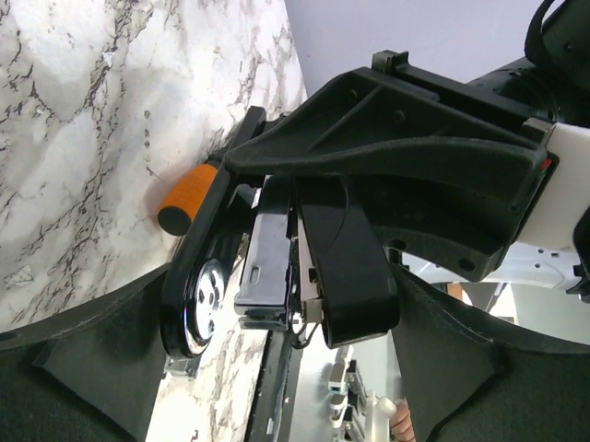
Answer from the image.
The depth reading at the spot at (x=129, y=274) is 20.7cm.
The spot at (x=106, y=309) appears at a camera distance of 9.4cm.
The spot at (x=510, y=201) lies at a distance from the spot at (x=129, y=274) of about 19.5cm.
